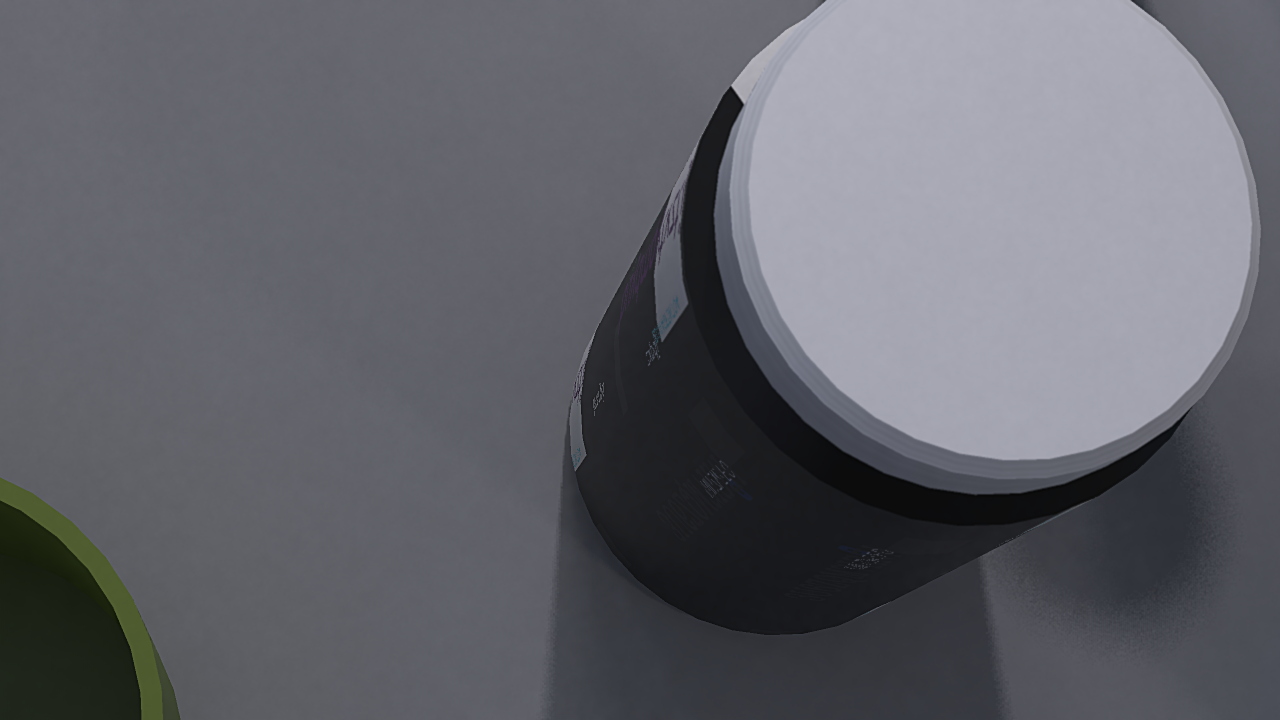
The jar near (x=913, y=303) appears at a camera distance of 295 mm.
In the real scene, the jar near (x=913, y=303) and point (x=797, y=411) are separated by 21 mm, point to point.
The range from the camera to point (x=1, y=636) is 415 mm.
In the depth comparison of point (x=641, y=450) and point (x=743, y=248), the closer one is point (x=743, y=248).
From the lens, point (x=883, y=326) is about 294 mm away.
